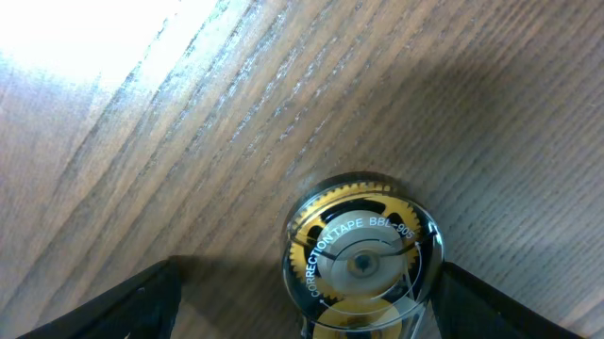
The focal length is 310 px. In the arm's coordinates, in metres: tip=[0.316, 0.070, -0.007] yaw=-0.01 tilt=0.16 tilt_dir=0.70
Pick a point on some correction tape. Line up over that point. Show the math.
Correction tape: pixel (363, 254)
Where the gripper would land: (301, 278)
Offset right in the picture ≈ 0.018 m
Offset up in the picture ≈ 0.010 m
Picture right, in the arm's axes = (cos(yaw), sin(yaw)) = (cos(-0.01), sin(-0.01)) = (1.000, -0.010)
Picture up, in the arm's axes = (-sin(yaw), cos(yaw)) = (0.010, 1.000)
Move = offset right × picture right + offset up × picture up = 0.018 × (1.000, -0.010) + 0.010 × (0.010, 1.000) = (0.018, 0.010) m
New position = tip + move = (0.316, 0.070) + (0.018, 0.010) = (0.334, 0.080) m
Length of the move = √(0.018² + 0.010²) = 0.021 m
Lined up before moving (within 0.02 m)? 0.021 ≥ 0.02, so no
